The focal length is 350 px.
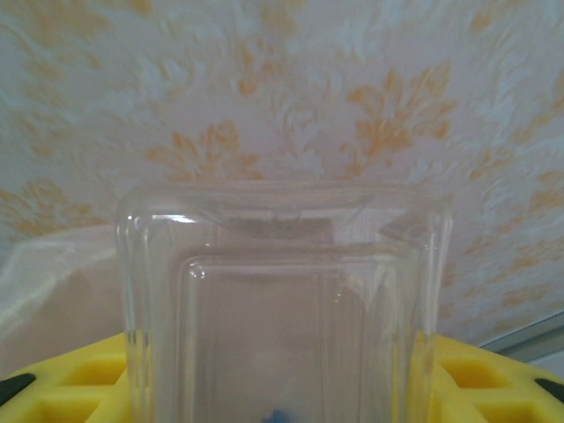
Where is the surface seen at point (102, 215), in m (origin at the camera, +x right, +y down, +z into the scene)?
(-0.094, 0.002, 0.186)

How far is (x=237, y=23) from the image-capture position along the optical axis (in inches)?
4.71

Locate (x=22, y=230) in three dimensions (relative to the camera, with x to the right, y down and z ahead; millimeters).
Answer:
(-139, 10, 187)

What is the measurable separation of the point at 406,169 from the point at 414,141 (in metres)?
0.02

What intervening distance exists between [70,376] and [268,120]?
0.12m

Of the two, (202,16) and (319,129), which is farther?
(319,129)

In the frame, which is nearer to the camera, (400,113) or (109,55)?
(109,55)

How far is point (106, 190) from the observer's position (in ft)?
0.56

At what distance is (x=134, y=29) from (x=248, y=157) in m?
0.07

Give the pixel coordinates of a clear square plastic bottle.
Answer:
(282, 282)

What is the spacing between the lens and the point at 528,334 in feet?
1.42

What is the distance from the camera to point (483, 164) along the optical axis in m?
0.19

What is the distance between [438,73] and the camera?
14.4 cm

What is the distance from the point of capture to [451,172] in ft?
0.63

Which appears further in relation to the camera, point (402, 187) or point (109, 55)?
point (402, 187)

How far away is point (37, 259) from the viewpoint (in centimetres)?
14.2

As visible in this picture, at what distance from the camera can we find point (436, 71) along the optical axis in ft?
0.47
